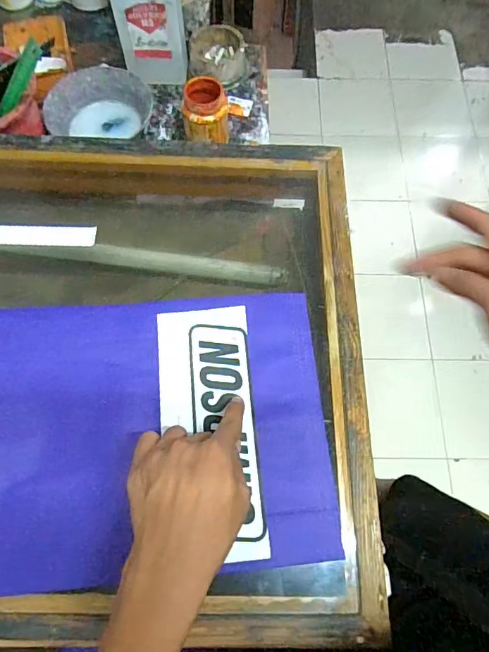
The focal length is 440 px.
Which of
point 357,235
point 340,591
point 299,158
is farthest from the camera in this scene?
point 357,235

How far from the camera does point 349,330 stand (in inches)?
17.43

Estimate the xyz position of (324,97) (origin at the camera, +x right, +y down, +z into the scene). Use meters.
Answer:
(0.322, -0.921, 1.777)

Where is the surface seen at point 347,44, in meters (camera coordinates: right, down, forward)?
(0.430, -1.176, 1.839)

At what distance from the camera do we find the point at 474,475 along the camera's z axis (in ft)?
4.204

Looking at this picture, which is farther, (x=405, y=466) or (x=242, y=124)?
(x=405, y=466)

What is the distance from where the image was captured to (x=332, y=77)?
5.766 feet

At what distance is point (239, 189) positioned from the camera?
626 mm

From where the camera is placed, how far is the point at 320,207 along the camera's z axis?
1.627 ft

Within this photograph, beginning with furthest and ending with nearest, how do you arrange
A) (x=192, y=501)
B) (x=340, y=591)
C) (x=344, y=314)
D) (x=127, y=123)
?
(x=127, y=123) > (x=344, y=314) > (x=340, y=591) > (x=192, y=501)

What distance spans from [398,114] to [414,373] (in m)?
1.063

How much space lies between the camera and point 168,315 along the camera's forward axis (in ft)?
1.423

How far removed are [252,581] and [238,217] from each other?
460mm

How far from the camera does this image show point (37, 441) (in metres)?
0.396

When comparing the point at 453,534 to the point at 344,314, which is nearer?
the point at 344,314

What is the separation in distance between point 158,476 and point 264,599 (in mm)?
142

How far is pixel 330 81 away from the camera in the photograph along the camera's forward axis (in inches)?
69.25

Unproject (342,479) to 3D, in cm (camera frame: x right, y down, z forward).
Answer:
(8.7, 13.7, 39.4)

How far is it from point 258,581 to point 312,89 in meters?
1.890

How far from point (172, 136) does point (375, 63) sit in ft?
5.034

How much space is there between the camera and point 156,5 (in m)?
0.621

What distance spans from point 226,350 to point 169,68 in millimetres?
531
